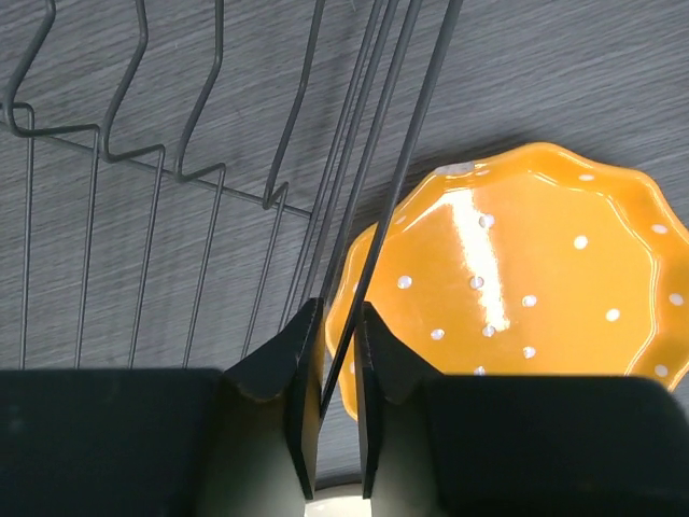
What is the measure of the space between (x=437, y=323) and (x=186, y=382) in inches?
8.41

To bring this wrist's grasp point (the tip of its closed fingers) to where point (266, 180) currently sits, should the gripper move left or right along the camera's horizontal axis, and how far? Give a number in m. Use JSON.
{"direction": "left", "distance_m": 0.040}

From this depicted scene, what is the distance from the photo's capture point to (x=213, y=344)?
25.6 centimetres

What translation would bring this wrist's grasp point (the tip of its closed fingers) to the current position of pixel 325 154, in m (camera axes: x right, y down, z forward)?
(-0.008, -0.072, 0.070)

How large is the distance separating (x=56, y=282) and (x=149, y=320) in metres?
0.057

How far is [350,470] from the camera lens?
283 mm

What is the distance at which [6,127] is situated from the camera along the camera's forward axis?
0.708ft

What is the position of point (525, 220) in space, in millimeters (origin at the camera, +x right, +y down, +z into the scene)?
(93, -19, 217)

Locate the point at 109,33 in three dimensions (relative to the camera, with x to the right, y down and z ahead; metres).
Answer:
(-0.116, -0.109, 0.204)

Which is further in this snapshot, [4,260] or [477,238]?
[4,260]

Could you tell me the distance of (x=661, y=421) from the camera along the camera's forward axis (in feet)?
0.105

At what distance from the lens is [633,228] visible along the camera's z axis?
215mm

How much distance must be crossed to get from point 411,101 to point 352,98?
0.030 meters

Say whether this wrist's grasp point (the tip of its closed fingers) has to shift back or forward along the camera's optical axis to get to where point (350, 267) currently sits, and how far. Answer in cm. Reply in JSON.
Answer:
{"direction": "forward", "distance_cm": 6.4}

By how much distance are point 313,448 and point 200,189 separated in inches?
6.46

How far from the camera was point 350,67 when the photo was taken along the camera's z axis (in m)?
0.206

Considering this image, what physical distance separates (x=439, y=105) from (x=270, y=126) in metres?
0.086

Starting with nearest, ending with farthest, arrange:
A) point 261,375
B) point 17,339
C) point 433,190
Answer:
point 261,375 < point 433,190 < point 17,339

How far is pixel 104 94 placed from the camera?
0.697 ft

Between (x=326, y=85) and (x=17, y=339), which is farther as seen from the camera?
(x=17, y=339)

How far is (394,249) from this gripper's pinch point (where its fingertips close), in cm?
8.1

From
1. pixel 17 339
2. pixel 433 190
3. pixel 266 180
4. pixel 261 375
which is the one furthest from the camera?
pixel 17 339

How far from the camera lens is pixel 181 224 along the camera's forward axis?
0.233 m

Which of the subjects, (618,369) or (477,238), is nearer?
(477,238)

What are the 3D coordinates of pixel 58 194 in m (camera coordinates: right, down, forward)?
(-0.158, -0.035, 0.229)

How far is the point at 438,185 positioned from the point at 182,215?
13.8 cm

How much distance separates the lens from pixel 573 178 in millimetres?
204
